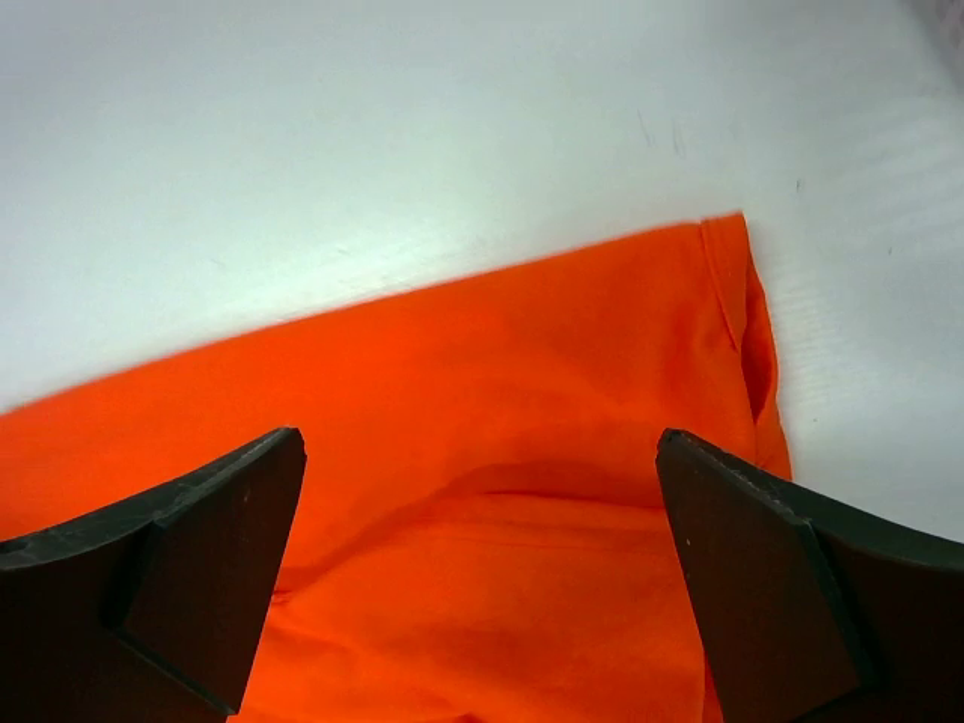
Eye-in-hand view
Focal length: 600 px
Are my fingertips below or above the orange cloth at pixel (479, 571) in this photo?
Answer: above
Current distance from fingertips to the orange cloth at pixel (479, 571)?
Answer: 4 inches
